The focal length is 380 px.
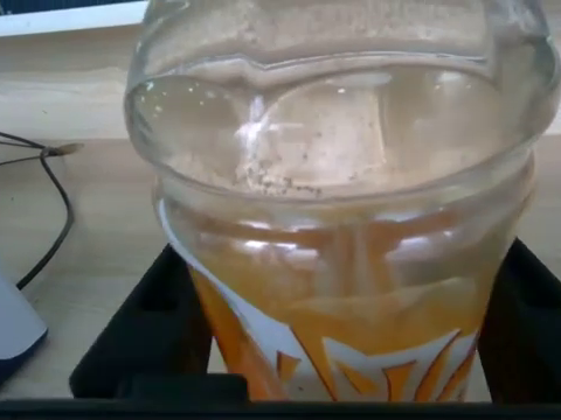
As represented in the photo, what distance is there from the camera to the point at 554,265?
0.247m

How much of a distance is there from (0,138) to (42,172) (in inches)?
8.39

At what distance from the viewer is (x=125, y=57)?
1.687 feet

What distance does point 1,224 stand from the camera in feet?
1.333

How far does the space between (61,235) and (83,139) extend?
0.296 metres

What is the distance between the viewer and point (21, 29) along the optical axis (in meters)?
0.409

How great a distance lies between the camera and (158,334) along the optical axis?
76 mm

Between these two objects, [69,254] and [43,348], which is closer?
[43,348]

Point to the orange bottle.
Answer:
[341, 175]

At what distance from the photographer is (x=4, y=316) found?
0.228m

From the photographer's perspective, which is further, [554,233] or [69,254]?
[69,254]

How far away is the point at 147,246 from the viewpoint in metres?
0.333

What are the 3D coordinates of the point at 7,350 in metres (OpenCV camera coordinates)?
(-0.156, 0.081, 0.230)

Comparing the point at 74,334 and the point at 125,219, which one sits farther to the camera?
the point at 125,219

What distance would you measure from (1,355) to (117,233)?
14.5cm

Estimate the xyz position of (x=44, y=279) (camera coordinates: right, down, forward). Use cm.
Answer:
(-18.7, 5.6, 31.7)

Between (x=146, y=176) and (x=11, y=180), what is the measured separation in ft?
0.631

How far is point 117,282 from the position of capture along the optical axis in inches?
11.73
